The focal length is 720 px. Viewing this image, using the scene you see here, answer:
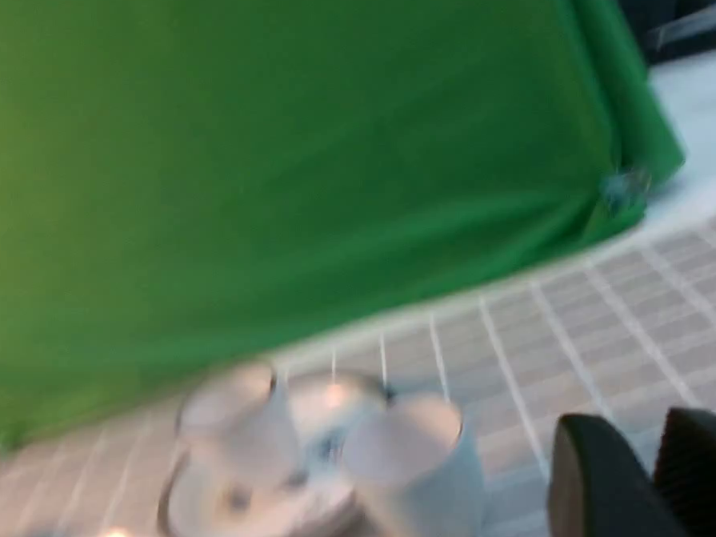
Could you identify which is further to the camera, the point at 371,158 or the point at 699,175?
the point at 699,175

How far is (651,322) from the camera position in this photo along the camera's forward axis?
0.504 meters

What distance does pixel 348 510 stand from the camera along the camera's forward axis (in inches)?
17.10

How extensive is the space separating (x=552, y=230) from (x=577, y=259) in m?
0.034

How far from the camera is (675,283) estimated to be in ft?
1.749

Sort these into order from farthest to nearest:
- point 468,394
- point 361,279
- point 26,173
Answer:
point 361,279
point 26,173
point 468,394

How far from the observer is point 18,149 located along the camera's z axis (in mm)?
557

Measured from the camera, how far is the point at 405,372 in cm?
56.0

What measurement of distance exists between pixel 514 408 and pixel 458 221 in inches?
7.69

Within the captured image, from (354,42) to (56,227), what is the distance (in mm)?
280

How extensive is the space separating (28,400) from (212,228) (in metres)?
0.237

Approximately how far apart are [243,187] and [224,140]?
4.1 cm

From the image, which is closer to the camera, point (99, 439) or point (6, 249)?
point (6, 249)

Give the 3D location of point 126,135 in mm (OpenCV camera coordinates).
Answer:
(-177, -102, 561)

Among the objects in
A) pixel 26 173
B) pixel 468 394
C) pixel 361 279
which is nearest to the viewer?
pixel 468 394

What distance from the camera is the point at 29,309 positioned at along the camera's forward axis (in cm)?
62.1

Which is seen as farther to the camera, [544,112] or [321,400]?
[544,112]

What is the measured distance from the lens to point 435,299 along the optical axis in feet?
2.107

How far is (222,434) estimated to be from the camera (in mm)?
421

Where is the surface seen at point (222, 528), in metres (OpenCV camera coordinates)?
(-0.083, 0.160, 0.446)

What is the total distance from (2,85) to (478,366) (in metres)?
0.403

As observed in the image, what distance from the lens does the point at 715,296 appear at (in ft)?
1.648

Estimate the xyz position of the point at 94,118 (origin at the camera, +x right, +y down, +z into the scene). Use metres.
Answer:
(-0.198, -0.113, 0.552)
